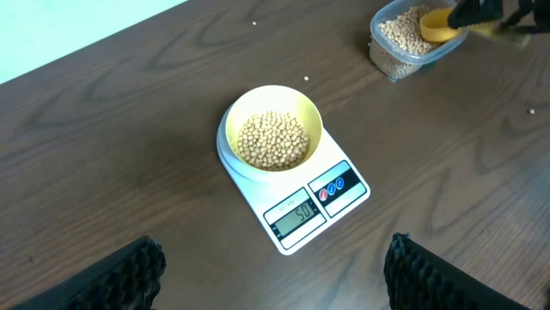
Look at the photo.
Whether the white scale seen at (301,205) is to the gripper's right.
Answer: Yep.
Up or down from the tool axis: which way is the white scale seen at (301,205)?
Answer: Down.
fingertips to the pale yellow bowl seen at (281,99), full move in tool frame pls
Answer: Right 0.005 meters; down 0.027 meters; forward 0.304 meters.
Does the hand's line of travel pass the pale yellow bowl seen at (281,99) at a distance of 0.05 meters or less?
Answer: Yep.
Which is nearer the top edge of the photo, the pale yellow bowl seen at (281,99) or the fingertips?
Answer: The pale yellow bowl seen at (281,99).
